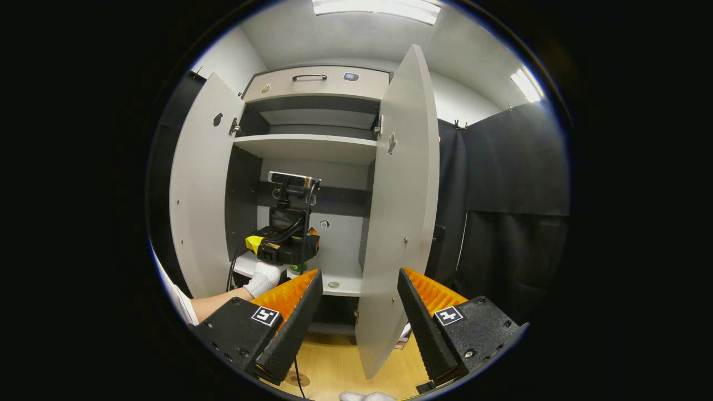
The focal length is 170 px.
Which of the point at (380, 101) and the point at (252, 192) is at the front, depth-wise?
the point at (380, 101)
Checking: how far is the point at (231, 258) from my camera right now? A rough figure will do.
~49 cm
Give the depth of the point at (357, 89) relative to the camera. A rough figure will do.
~37 cm
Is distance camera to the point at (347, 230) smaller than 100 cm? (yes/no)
yes
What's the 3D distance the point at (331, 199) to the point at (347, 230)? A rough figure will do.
~17 cm
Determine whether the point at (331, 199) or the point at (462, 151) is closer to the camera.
the point at (331, 199)
